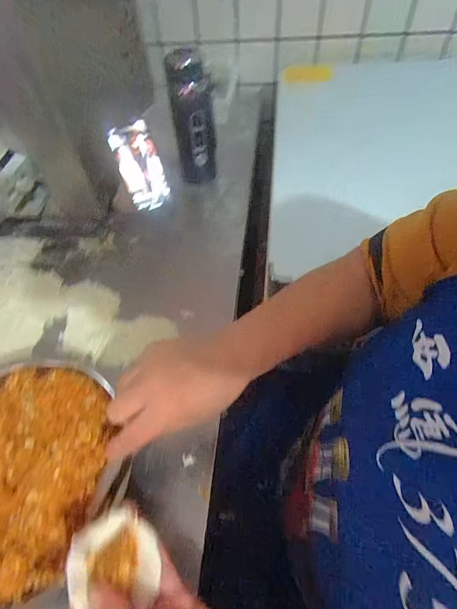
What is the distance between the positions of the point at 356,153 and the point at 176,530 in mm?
1029

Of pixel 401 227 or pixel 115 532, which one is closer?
pixel 115 532

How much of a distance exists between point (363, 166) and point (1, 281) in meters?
1.00

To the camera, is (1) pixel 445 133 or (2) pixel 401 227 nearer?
(2) pixel 401 227

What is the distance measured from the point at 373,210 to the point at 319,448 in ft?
3.49

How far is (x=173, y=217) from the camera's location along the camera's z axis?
2.073 feet

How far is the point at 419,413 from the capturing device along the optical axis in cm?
20.9

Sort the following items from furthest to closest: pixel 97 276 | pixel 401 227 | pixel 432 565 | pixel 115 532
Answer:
pixel 97 276 > pixel 401 227 > pixel 115 532 > pixel 432 565

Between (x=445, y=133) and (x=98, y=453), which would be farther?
(x=445, y=133)

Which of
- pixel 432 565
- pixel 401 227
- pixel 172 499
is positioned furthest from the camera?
pixel 172 499

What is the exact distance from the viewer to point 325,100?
2.800 ft

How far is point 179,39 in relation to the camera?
3.017ft

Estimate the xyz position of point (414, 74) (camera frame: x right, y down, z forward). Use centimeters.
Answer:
(41.3, -51.3, 80.6)

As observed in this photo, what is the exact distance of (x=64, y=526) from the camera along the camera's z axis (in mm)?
304

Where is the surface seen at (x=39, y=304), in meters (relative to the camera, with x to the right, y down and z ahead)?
(-0.305, 0.000, 0.555)

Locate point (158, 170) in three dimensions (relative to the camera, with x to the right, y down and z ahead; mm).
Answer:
(-124, -235, 615)

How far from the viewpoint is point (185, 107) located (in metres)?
0.60

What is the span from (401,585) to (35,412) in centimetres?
35.0

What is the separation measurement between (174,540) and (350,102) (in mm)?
950

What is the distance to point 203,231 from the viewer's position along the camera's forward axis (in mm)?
658

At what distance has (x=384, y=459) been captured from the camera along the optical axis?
0.705 ft

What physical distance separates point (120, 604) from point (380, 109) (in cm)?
105.4

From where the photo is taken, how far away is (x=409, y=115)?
0.92m
